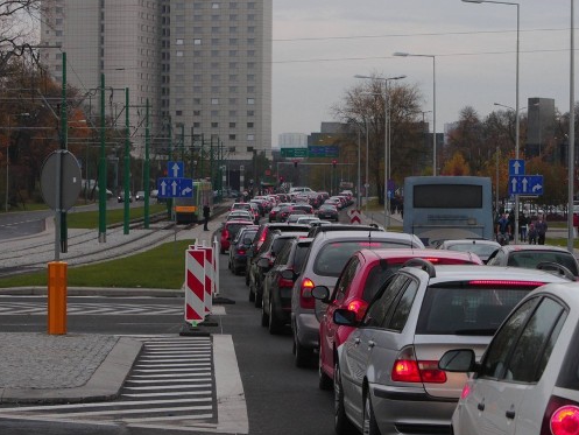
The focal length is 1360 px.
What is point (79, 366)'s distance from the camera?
16.1 m

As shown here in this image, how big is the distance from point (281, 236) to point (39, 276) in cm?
1014

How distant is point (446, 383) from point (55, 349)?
31.0 feet

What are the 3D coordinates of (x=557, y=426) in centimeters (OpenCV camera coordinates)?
(115, 89, 578)

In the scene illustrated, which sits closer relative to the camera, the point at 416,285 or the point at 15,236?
the point at 416,285

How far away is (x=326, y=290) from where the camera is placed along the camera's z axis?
14.6 metres

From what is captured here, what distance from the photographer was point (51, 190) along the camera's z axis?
20.1m

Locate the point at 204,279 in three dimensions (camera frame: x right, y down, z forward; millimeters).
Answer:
(-1331, 968, 21423)

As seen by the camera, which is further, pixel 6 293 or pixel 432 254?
pixel 6 293

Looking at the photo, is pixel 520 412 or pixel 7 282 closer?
pixel 520 412

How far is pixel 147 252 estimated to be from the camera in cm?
5397

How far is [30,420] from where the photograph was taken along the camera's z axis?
12.5 metres

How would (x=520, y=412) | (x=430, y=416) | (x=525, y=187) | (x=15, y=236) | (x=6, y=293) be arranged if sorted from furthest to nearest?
(x=15, y=236) > (x=525, y=187) > (x=6, y=293) > (x=430, y=416) > (x=520, y=412)

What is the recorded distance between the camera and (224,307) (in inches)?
1158

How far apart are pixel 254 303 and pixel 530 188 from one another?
18627 millimetres

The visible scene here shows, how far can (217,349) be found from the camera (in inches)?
768

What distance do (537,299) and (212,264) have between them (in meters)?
18.6

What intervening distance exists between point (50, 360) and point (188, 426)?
473 cm

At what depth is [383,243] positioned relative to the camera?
59.7ft

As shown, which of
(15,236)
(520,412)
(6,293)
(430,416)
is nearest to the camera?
(520,412)

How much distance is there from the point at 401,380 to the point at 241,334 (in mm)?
12976

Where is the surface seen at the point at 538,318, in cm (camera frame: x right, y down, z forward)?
(124, 51, 674)

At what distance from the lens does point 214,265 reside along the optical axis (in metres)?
27.5
